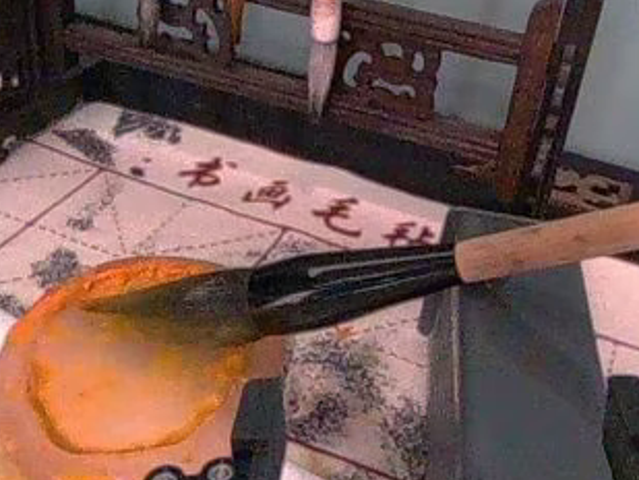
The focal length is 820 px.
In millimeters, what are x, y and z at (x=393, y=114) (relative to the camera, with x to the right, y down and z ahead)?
(32, -54, 348)

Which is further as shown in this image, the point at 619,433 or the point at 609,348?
the point at 609,348

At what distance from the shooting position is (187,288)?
0.295 m

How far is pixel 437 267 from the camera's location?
0.259 meters

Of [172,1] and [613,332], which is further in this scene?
[172,1]

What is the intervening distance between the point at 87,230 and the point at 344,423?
152 millimetres

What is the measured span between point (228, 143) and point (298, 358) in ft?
0.490

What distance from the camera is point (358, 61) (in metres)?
0.353

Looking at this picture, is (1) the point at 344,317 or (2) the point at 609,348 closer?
(1) the point at 344,317

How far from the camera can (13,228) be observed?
37.3 centimetres

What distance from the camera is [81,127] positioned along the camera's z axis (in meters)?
0.435

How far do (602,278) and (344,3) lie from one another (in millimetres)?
167

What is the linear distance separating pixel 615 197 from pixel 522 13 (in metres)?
0.110

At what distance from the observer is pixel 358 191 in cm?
39.9

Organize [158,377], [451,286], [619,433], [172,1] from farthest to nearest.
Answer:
[172,1], [158,377], [451,286], [619,433]

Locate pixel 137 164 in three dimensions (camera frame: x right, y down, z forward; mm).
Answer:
(-89, -38, 413)

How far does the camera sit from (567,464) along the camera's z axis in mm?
211

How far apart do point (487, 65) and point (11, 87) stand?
9.71 inches

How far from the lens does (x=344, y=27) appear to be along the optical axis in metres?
0.331

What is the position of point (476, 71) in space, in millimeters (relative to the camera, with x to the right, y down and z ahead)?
(89, -96, 452)

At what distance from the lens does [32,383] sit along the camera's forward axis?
0.944ft

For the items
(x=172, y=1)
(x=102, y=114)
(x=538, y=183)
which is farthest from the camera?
(x=102, y=114)

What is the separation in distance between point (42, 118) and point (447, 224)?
23.1 centimetres
